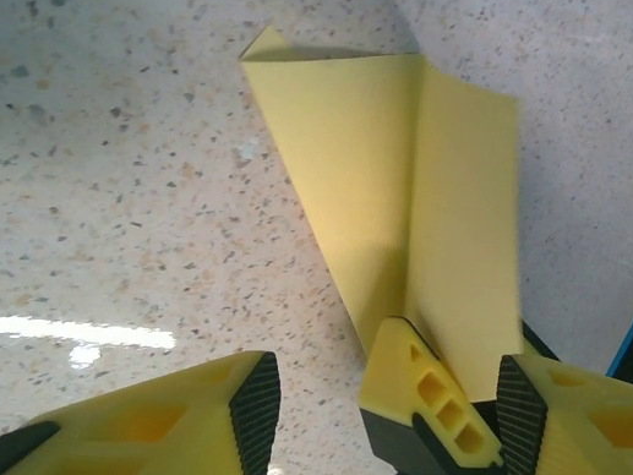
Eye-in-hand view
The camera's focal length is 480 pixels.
Q: lateral offset of the paper near 399,152 from the end effector's fingertips. -> 0.4 cm right to line up with the paper near 399,152.
How far in the gripper's pointing direction does the paper near 399,152 lie beyond the fingertips? -> The paper near 399,152: 12.0 cm.
